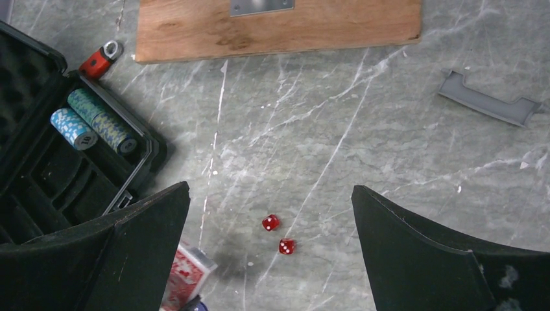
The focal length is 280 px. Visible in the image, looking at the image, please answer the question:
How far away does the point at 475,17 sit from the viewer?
355 mm

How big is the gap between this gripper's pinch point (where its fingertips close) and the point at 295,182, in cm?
24.9

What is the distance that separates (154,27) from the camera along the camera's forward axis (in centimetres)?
46.5

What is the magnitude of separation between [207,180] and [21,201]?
1.171 ft

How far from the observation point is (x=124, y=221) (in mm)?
90

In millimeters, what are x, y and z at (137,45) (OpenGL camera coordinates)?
(-240, 185, -472)

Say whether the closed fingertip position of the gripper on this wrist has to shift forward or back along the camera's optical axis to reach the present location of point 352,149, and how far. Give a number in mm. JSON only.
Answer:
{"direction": "forward", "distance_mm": 231}

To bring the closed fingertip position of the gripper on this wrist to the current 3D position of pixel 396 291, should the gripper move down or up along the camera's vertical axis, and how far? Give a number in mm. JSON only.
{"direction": "down", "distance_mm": 27}

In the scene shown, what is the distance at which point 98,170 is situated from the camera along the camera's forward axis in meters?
0.453

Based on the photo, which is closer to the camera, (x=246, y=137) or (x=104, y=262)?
(x=104, y=262)

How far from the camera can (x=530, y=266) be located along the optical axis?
0.044m

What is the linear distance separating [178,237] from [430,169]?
1.063 ft

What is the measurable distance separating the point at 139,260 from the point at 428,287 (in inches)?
3.62

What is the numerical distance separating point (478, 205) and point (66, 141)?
0.648 m

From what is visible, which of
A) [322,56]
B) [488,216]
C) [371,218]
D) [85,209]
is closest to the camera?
[371,218]

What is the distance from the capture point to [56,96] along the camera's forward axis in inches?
18.00

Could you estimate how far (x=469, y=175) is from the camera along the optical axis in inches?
13.45

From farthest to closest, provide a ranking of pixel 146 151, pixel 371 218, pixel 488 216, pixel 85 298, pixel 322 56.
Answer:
pixel 146 151
pixel 322 56
pixel 488 216
pixel 371 218
pixel 85 298

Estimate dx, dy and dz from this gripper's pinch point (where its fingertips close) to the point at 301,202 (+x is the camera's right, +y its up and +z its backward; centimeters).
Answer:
(3.6, -4.8, -24.2)

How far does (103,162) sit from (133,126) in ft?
0.357

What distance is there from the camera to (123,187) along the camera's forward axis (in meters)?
0.407

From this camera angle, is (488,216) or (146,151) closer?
(488,216)

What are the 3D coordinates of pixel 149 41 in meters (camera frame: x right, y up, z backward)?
(-0.218, 0.189, -0.466)

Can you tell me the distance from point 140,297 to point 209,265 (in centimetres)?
24.3

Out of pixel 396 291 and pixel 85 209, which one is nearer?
pixel 396 291

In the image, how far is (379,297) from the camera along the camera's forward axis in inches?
4.34

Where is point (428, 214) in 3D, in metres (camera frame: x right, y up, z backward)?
(0.185, -0.076, -0.350)
